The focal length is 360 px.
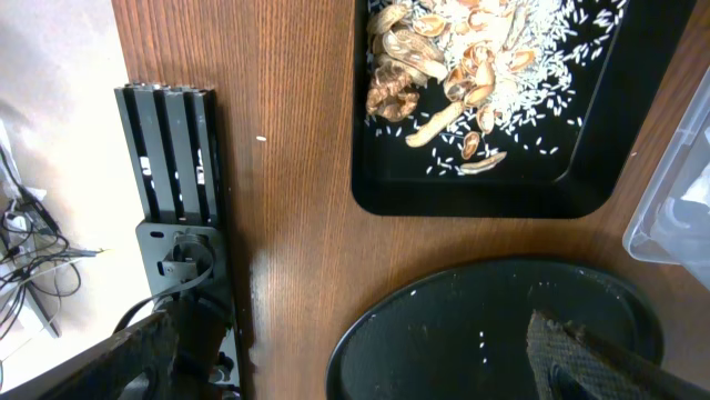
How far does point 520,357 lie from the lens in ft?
1.30

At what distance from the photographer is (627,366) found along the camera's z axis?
0.209 feet

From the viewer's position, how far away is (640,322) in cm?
36.6

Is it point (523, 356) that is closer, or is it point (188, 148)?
point (188, 148)

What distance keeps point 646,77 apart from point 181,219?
34.0 cm

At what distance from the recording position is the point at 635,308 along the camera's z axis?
0.35 meters

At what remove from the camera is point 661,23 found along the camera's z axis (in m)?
0.21

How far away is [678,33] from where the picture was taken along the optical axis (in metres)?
0.21

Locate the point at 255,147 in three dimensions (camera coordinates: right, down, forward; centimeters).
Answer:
(-7.7, -4.2, 27.6)

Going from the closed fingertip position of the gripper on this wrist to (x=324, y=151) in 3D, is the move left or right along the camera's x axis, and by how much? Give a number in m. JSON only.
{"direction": "left", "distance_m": 0.023}

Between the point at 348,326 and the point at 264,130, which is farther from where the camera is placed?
the point at 348,326

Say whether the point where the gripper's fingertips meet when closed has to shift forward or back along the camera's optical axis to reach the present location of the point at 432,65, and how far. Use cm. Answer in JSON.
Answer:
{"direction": "forward", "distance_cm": 14.3}

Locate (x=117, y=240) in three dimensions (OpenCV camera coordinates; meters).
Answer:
(-0.215, 0.035, 0.322)

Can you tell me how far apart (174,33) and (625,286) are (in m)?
0.43

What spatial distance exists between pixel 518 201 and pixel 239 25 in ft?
0.79

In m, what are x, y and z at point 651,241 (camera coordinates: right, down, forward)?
(0.265, 0.036, 0.319)

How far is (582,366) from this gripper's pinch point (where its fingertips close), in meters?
0.05

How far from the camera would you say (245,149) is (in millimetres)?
277

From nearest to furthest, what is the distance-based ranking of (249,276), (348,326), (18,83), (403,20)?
(403,20) < (18,83) < (249,276) < (348,326)

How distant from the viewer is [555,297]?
353mm

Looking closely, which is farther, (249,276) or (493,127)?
(249,276)

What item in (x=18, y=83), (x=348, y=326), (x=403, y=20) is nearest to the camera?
(x=403, y=20)

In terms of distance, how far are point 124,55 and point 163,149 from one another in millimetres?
67

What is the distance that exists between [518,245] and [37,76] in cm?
40.0

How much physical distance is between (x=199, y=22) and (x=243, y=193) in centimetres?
12.8

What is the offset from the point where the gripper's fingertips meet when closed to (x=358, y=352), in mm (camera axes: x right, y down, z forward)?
(4, 127, 288)

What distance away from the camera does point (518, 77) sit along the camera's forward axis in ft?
0.82
